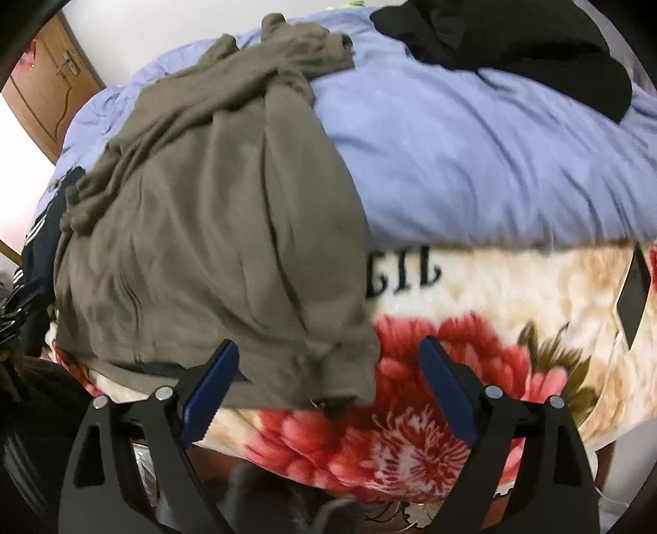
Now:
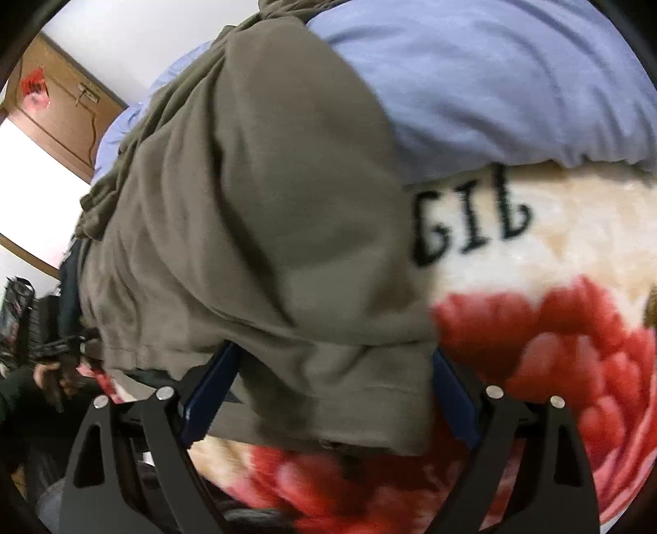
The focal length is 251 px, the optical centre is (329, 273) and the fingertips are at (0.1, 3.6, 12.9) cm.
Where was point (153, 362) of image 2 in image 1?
[158, 355]
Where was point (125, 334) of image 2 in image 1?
[123, 331]
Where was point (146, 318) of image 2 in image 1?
[147, 319]
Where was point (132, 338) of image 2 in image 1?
[130, 335]
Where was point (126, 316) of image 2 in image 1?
[124, 315]
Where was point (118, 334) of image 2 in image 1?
[115, 331]
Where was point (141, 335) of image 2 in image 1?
[140, 333]
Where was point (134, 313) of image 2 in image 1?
[133, 313]
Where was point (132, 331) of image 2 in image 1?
[130, 329]
